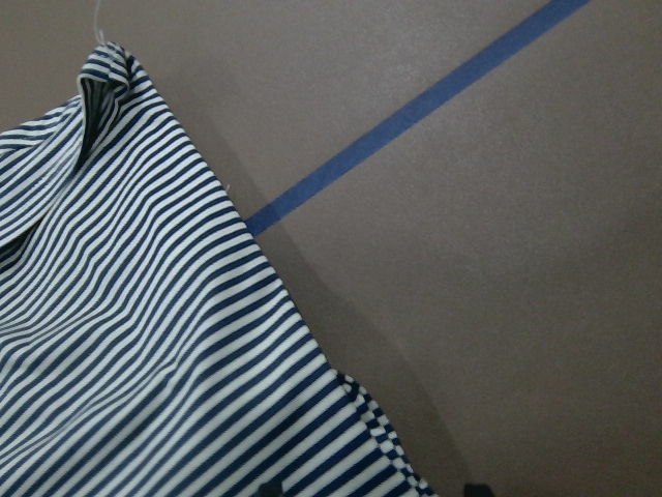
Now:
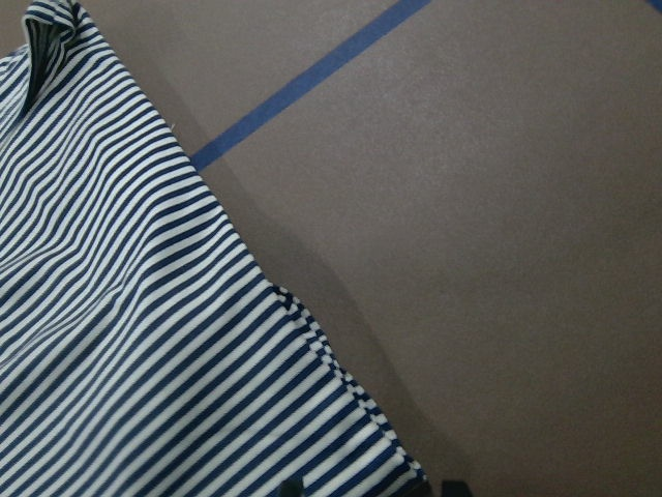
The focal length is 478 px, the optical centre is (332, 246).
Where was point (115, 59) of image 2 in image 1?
[169, 115]
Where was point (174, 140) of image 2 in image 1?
[230, 204]
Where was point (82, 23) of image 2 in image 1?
[136, 76]
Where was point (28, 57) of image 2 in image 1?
[81, 111]
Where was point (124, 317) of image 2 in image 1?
[178, 399]
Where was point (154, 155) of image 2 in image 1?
[210, 222]
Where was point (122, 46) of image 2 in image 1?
[176, 99]
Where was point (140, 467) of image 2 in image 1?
out of view
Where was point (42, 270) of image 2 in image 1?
[93, 337]
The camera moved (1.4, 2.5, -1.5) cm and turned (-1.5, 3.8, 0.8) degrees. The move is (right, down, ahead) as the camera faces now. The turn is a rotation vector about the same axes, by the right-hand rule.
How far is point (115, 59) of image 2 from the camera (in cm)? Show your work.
Same point in image 1: (169, 115)
Lens distortion: small
Without the rotation = (169, 115) rotated by (1.5, -3.8, -0.8) degrees = (129, 100)
Disparity in y = 100 - 59 = 41 px
Pixels from centre = 100 - 246 = -146 px
Depth = (focal length * move down - pixels from centre * move ahead) / disparity = (478 * 2.5 - (-146) * (-1.5)) / 41 = (1195 - 219) / 41 = 976 / 41 = 23.8 cm
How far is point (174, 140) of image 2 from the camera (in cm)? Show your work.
Same point in image 1: (230, 204)
Lens distortion: small
Without the rotation = (230, 204) rotated by (1.5, -3.8, -0.8) degrees = (195, 192)
Disparity in y = 192 - 140 = 52 px
Pixels from centre = 192 - 246 = -54 px
Depth = (focal length * move down - pixels from centre * move ahead) / disparity = (478 * 2.5 - (-54) * (-1.5)) / 52 = (1195 - 81) / 52 = 1114 / 52 = 21.4 cm
